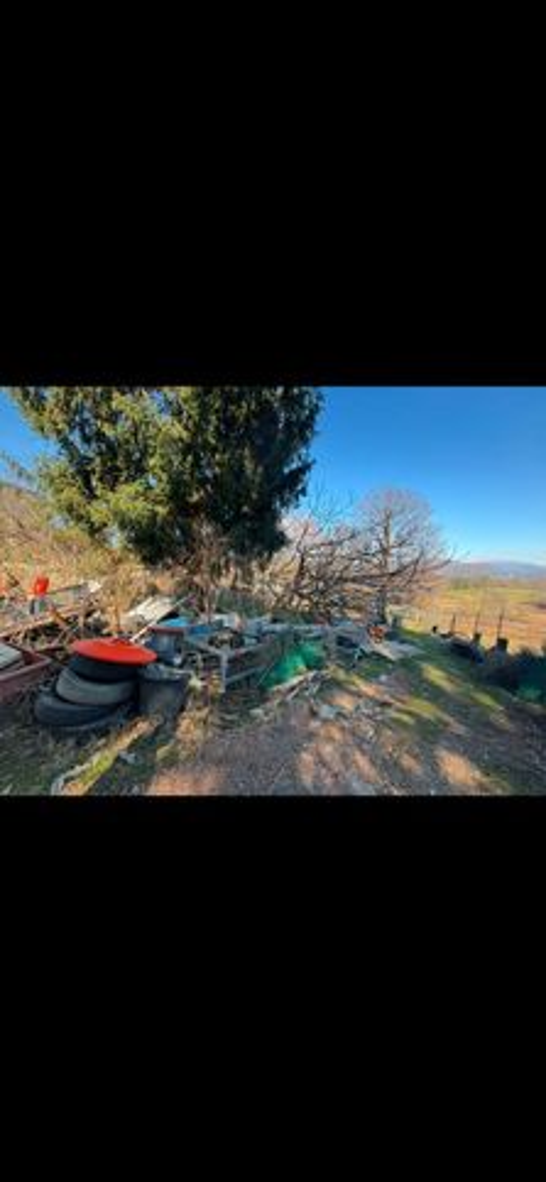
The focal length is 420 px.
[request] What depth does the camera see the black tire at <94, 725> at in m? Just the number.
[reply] 2.98
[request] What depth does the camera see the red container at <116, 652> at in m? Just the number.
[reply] 3.08
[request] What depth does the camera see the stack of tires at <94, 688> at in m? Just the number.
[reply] 3.01
